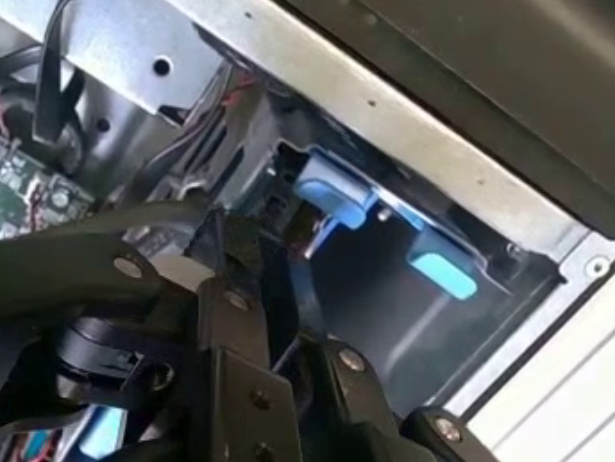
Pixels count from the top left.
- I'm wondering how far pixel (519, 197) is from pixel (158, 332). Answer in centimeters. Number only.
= 8.1
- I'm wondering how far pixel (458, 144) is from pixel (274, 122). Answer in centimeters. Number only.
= 4.2
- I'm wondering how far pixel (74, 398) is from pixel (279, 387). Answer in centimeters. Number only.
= 3.5
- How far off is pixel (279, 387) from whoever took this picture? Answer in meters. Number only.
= 0.096
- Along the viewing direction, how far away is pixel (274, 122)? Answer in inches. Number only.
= 6.4
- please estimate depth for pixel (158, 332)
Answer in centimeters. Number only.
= 10.9
